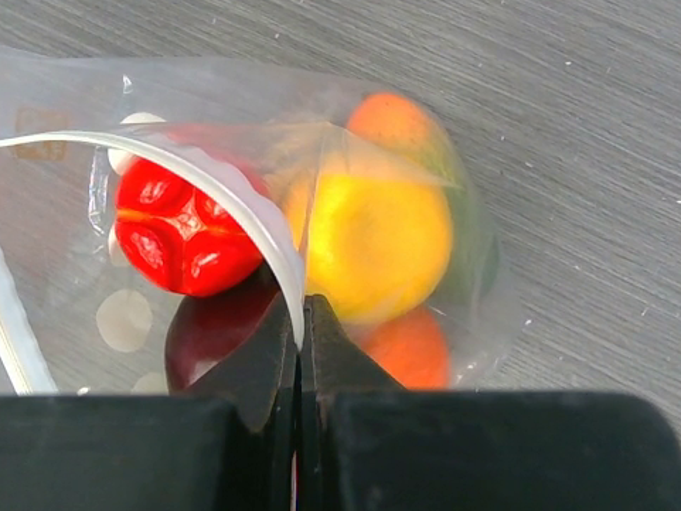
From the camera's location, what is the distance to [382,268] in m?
0.218

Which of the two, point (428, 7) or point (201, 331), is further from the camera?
point (428, 7)

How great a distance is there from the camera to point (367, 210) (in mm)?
216

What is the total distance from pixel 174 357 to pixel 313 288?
66mm

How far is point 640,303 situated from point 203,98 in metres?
0.284

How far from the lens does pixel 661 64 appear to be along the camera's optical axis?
32.4cm

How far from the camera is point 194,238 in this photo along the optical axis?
8.23 inches

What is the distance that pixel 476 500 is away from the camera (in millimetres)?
31

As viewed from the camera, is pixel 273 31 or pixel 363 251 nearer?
pixel 363 251

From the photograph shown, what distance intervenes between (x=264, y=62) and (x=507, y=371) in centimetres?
23.7

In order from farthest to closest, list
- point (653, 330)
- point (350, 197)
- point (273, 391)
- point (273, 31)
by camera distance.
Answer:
point (273, 31)
point (653, 330)
point (350, 197)
point (273, 391)

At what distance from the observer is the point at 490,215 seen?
1.080 feet

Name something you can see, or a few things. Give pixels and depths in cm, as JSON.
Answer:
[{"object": "zip-top bag", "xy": [189, 96], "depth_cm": 34.1}]

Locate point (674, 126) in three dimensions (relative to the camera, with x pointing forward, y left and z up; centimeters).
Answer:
(32.2, -18.9, 7.3)

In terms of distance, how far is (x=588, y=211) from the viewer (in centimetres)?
32.5

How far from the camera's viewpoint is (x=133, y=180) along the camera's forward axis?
21.2 cm

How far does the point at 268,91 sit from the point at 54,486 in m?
0.330

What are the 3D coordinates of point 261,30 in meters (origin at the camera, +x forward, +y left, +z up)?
(0.345, 0.050, 0.143)
